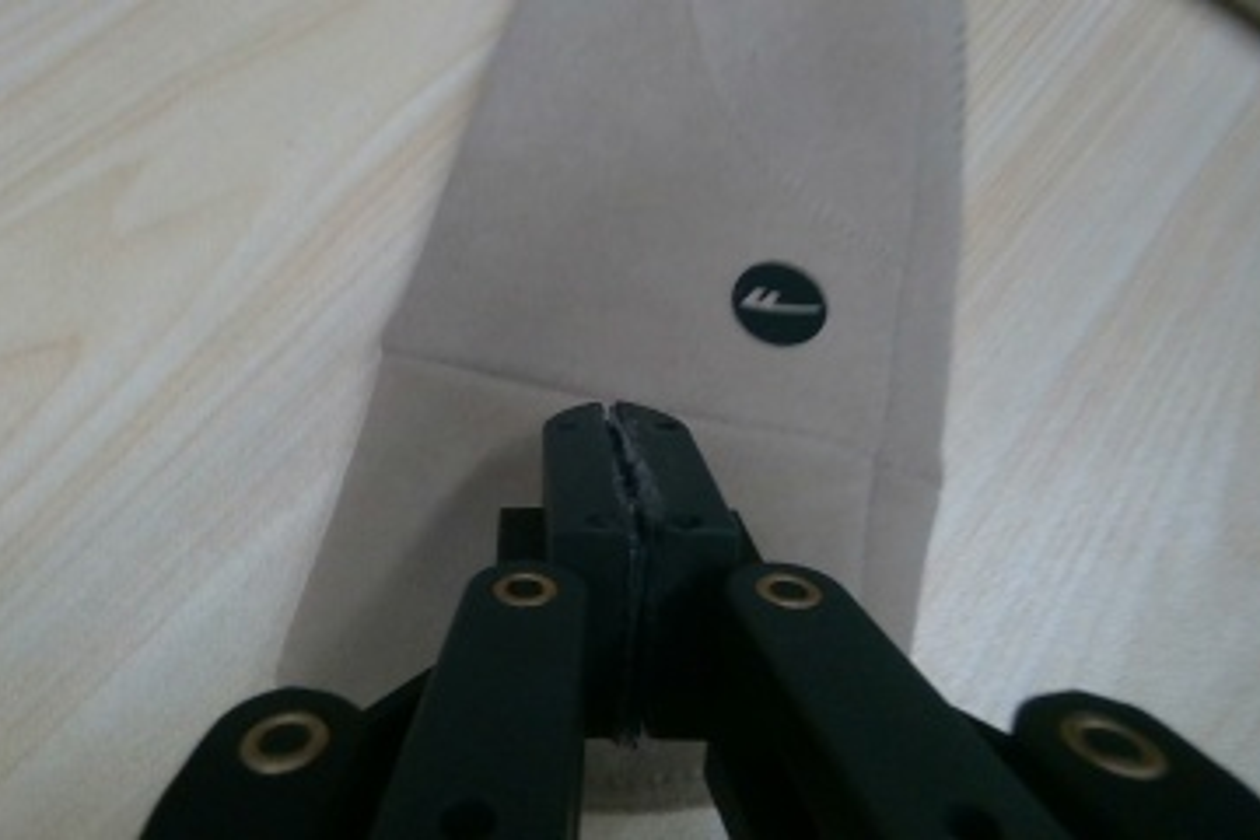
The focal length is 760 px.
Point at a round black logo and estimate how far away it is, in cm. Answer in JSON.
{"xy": [775, 295], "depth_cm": 12.3}
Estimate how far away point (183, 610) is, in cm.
11.9
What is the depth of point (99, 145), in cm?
14.7
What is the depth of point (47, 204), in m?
0.142
